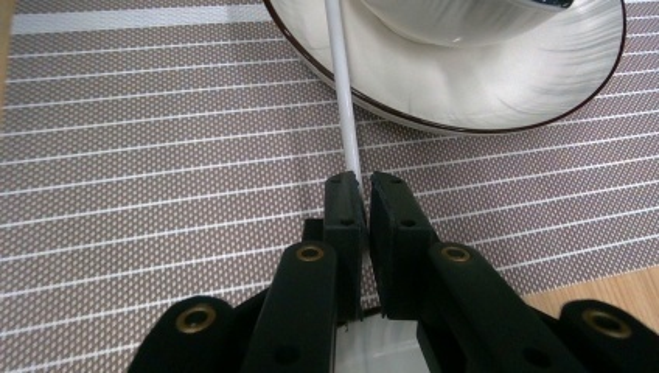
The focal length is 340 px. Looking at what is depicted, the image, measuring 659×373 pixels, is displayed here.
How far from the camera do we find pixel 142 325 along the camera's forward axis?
12.0 centimetres

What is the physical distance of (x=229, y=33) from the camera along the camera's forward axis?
16.5 cm

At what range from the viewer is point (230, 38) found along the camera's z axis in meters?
0.164

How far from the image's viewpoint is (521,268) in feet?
0.478

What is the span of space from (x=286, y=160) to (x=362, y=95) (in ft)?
0.151

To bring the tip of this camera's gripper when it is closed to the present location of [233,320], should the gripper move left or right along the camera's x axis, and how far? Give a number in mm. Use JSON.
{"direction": "left", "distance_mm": 25}

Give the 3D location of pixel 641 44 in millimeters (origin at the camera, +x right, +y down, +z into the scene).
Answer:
(186, -84, 201)

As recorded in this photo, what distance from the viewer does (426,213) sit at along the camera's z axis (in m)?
0.148

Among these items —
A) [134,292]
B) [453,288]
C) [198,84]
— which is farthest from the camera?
[198,84]

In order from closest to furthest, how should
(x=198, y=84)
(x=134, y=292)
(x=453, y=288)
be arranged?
(x=453, y=288), (x=134, y=292), (x=198, y=84)

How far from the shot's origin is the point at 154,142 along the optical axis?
0.467 ft

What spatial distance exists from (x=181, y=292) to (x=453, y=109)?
0.137 m

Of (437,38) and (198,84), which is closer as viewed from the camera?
(437,38)

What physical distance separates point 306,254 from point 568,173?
6.06 inches

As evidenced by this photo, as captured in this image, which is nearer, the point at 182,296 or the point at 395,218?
the point at 395,218

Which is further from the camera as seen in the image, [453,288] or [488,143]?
[488,143]

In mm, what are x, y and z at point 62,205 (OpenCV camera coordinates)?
(-103, 8, 130)

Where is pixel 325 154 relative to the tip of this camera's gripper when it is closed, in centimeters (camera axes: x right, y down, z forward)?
(-1.0, -2.0, 3.8)

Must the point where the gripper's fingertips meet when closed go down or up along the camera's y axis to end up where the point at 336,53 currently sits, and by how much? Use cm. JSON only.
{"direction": "up", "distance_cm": 5.2}

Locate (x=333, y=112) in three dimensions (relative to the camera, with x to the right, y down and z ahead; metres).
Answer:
(0.002, -0.034, 0.158)

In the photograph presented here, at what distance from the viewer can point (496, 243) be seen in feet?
0.485

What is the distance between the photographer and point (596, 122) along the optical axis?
17.7 cm

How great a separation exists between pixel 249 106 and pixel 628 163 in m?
0.192

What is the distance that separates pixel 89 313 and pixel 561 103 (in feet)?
0.671

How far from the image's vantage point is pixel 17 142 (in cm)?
13.5

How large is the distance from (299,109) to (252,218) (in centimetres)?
5.5

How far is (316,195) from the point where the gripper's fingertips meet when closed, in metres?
0.035
